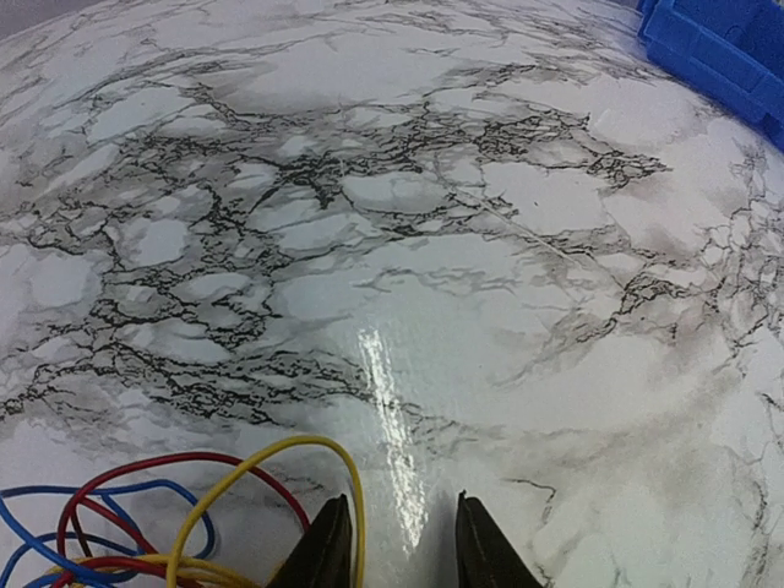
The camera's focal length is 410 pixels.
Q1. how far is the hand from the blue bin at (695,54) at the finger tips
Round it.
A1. 0.39 m

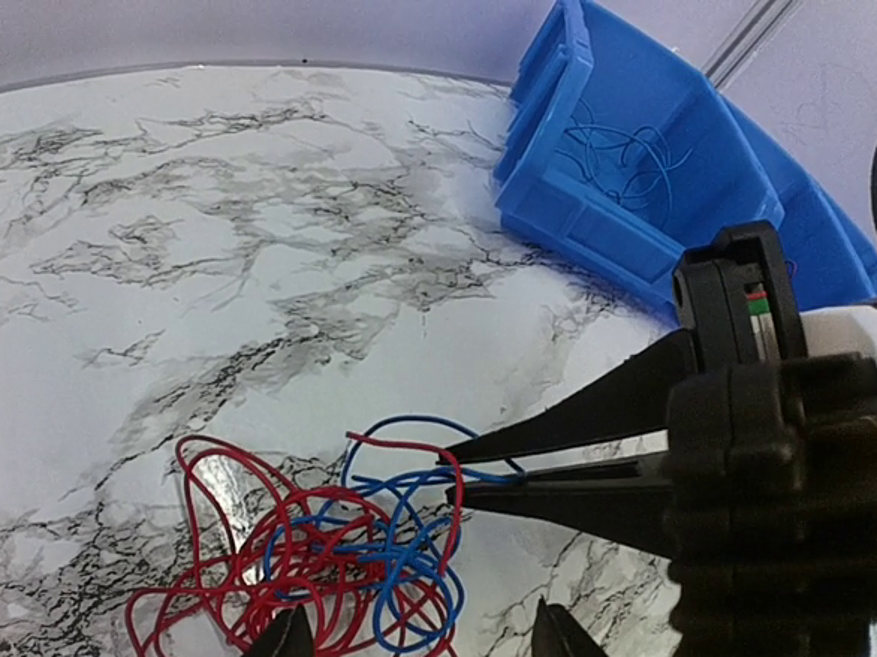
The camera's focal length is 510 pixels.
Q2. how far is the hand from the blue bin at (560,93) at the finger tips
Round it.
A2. 0.25 m

